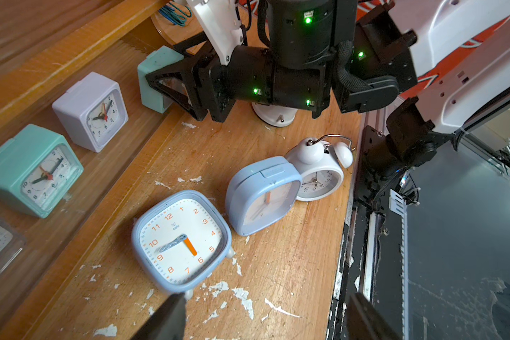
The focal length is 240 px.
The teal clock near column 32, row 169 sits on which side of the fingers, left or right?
left

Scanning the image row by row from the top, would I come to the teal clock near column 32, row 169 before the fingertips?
yep

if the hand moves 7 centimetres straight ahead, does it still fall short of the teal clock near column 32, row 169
yep

